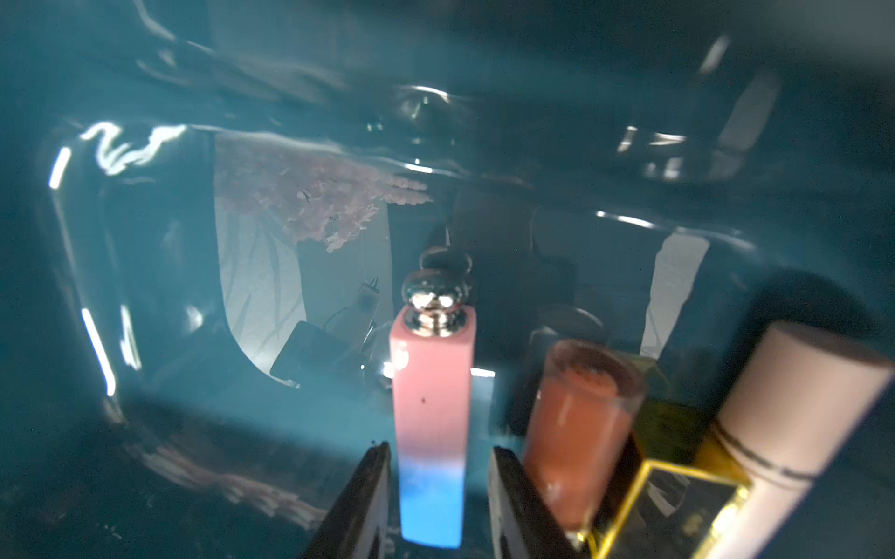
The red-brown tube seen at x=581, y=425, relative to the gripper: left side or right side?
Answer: right
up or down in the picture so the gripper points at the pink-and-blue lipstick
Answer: up
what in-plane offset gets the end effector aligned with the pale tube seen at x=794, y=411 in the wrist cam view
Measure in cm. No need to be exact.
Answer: right: 8, up: 4
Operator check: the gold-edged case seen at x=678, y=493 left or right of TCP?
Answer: right
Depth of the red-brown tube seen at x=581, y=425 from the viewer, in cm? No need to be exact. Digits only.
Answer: 7
